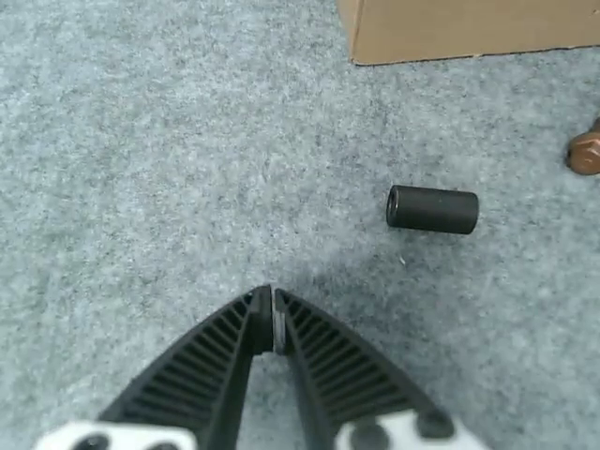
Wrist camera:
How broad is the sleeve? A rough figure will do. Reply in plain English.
That'd be about 2 centimetres.
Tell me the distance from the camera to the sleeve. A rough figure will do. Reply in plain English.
Roughly 17 centimetres.
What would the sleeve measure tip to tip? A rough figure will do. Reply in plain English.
It's 4 centimetres long.
